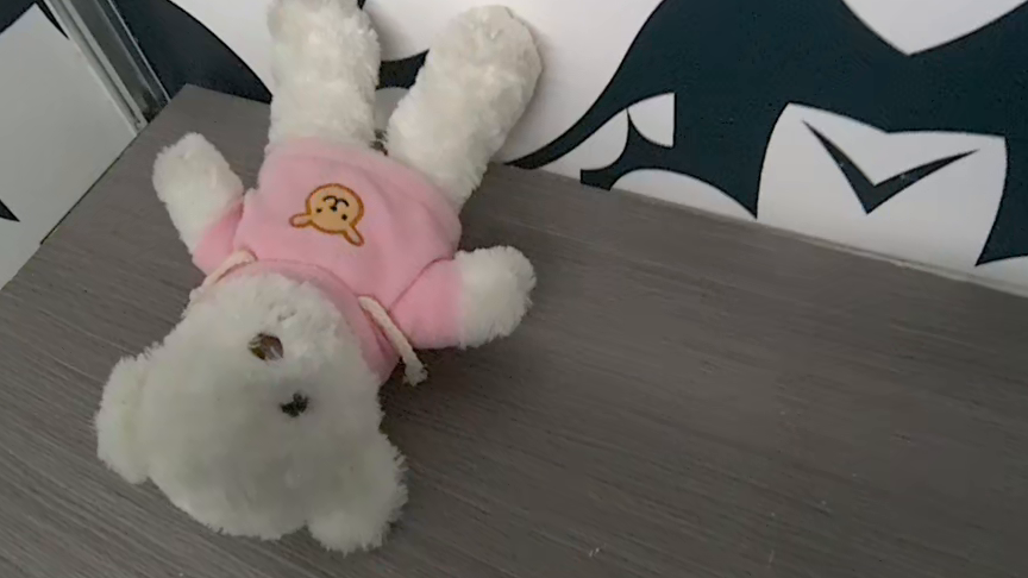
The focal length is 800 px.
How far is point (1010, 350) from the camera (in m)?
0.406
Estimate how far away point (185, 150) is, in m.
0.436
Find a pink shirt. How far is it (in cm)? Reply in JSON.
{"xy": [345, 224], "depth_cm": 42.3}
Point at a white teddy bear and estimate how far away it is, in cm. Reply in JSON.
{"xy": [242, 412], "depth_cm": 36.4}
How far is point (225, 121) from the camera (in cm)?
63.8
